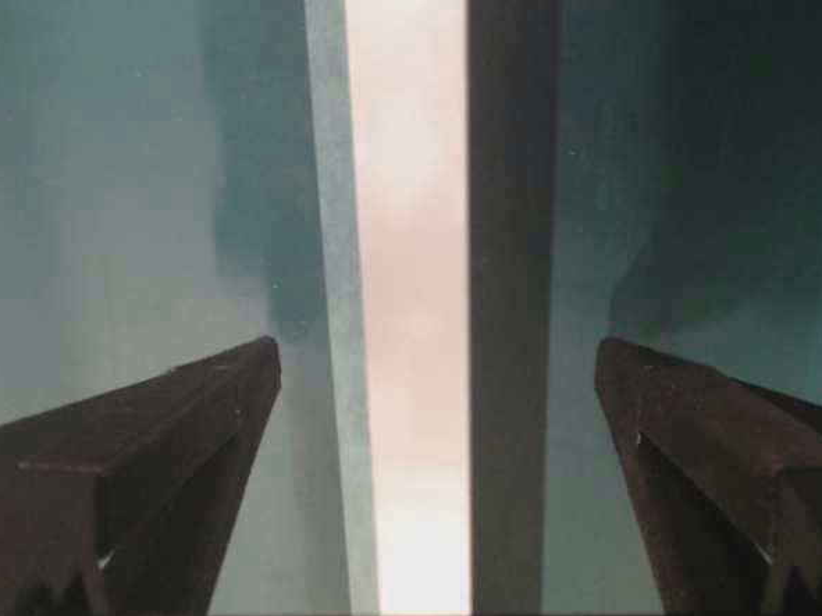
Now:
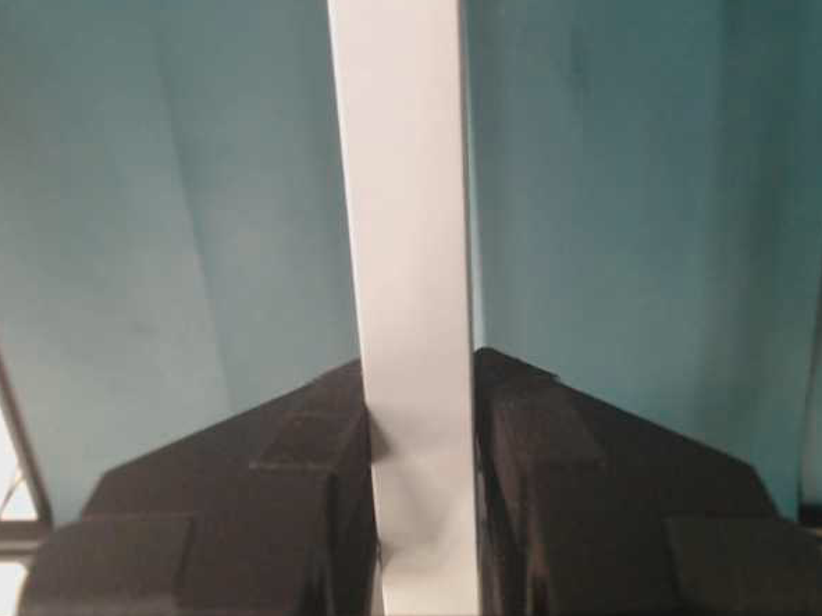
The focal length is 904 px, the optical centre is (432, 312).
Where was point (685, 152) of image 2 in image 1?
out of view
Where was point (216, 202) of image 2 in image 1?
out of view
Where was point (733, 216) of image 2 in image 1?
out of view
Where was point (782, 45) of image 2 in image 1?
out of view
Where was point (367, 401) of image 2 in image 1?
moved
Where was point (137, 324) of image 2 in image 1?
out of view
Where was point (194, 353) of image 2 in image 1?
out of view
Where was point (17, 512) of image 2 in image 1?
out of view
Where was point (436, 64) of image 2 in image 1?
moved
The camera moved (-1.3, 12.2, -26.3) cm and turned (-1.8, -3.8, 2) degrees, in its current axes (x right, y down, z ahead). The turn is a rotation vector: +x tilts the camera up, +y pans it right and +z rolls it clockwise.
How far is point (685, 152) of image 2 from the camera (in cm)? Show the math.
In image 1: out of view, so can't triangulate
Depth ≈ 45.2 cm
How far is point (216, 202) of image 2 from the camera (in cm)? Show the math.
In image 1: out of view, so can't triangulate
Depth ≈ 48.2 cm
